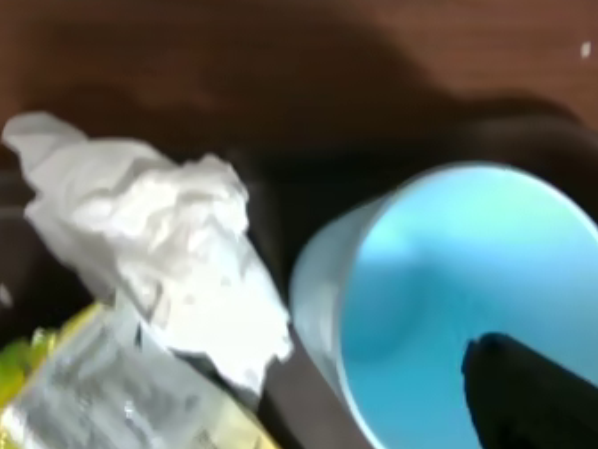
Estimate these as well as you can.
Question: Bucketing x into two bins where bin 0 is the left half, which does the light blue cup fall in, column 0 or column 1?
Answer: column 1

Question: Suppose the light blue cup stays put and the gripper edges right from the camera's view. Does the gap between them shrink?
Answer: yes

